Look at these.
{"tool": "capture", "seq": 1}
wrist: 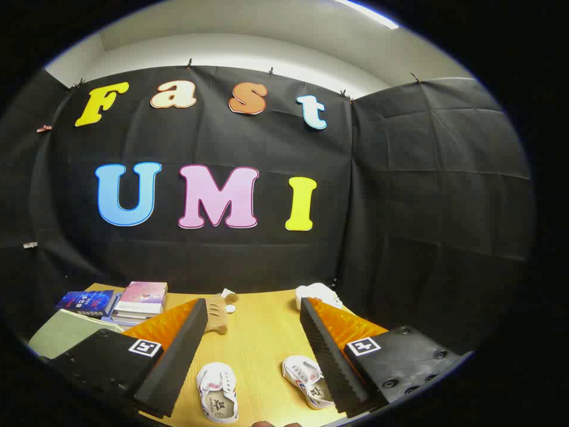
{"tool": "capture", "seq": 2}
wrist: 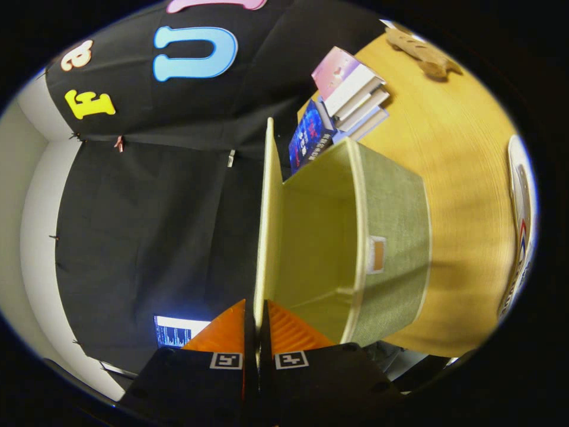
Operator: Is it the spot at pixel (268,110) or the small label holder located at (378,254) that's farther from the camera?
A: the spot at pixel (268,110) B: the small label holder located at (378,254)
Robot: A
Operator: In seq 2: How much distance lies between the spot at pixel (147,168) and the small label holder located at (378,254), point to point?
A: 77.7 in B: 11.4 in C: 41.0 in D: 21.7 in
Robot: C
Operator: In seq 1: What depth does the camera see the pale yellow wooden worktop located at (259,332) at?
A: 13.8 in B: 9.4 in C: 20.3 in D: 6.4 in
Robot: C
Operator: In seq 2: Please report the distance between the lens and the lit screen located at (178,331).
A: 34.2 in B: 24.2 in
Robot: B
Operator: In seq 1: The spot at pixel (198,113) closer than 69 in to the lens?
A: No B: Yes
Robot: B
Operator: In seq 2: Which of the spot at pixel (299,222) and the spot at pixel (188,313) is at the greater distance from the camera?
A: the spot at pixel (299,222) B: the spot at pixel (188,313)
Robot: B
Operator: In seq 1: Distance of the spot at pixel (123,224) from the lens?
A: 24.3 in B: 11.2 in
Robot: A
